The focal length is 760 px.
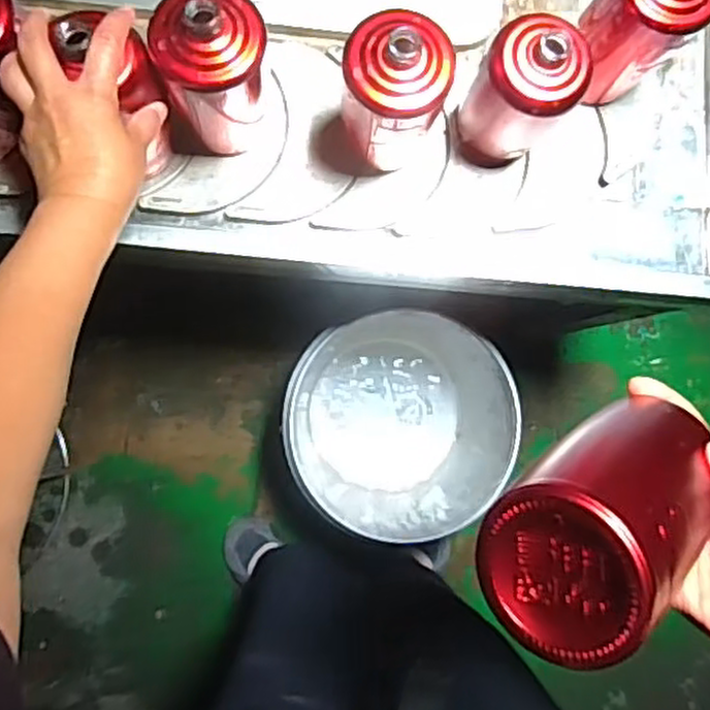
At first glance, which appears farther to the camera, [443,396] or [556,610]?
[443,396]

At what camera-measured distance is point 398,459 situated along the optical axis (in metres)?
1.353

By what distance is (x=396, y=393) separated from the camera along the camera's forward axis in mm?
1354

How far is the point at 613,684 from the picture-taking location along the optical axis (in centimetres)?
139.5

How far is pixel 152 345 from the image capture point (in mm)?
1375

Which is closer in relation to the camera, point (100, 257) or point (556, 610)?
point (556, 610)

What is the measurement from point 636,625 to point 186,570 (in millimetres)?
1163

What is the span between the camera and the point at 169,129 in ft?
2.097

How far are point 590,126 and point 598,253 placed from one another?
123 mm

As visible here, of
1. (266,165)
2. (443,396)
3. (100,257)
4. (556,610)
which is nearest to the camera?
(556,610)

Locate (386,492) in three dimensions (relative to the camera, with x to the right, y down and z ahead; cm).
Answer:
(5.9, 22.4, 135.0)

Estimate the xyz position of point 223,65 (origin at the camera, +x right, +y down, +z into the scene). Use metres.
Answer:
(-0.094, -0.213, 0.531)

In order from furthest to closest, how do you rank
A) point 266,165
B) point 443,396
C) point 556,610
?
point 443,396, point 266,165, point 556,610

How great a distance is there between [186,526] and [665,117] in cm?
103.2

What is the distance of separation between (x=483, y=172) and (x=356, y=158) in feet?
0.418

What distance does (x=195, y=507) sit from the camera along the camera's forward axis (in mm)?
1379

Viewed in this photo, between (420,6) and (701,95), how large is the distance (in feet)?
0.962

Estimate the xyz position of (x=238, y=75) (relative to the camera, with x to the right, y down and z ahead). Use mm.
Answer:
(-84, -208, 539)

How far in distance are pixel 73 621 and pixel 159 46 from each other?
3.779 ft

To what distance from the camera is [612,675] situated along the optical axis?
1393 millimetres

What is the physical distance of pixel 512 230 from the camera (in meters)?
0.730

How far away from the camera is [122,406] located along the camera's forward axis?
4.524 feet
